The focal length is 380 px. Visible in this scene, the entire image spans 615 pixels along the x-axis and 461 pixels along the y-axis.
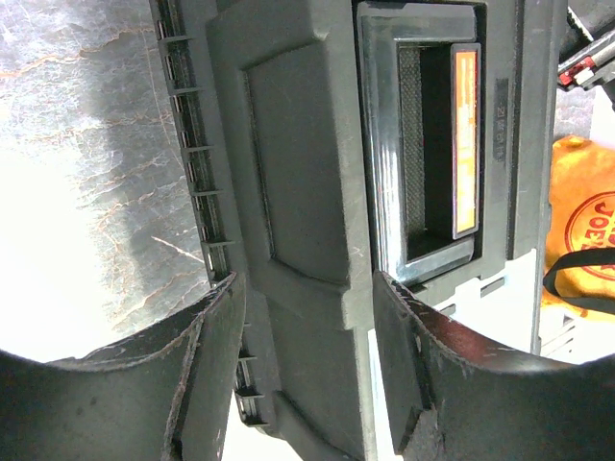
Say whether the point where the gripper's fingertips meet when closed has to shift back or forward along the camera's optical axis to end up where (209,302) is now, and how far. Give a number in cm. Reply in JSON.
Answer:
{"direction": "back", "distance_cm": 3.9}

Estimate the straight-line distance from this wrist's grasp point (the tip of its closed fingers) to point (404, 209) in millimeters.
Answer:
57

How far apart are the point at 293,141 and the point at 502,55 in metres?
0.115

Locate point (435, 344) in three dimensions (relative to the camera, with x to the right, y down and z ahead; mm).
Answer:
(26, 24, 79)

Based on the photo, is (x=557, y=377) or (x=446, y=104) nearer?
(x=557, y=377)

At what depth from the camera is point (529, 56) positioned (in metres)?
0.192

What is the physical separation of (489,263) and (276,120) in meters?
0.143

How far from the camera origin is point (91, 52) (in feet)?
0.863

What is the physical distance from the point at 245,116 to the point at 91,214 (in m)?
0.179

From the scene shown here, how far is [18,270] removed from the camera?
26.6cm

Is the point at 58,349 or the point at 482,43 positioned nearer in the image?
the point at 482,43

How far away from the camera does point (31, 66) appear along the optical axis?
248 millimetres

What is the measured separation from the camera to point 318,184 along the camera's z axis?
0.514 feet

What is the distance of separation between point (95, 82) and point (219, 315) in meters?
0.246

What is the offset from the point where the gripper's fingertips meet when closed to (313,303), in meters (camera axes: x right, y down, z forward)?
(0.002, 0.014, 0.026)

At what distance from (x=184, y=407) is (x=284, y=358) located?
15.6 centimetres

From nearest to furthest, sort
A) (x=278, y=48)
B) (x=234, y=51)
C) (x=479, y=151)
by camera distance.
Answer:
1. (x=278, y=48)
2. (x=234, y=51)
3. (x=479, y=151)

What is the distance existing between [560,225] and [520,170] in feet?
1.471

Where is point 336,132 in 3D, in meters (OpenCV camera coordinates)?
(0.009, -0.037, 0.142)

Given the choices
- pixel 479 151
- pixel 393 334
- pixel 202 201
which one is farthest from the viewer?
pixel 202 201

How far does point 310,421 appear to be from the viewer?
223 millimetres

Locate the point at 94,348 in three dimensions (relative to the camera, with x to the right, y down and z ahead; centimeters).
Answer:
(-17.8, 9.5, 30.4)

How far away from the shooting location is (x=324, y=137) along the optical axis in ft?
0.481

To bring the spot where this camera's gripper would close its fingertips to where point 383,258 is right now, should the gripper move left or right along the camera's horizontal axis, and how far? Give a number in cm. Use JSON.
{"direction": "right", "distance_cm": 3.3}

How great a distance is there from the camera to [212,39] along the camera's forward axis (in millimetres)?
177

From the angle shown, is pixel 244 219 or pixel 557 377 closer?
pixel 557 377

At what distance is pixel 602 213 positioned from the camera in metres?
0.535
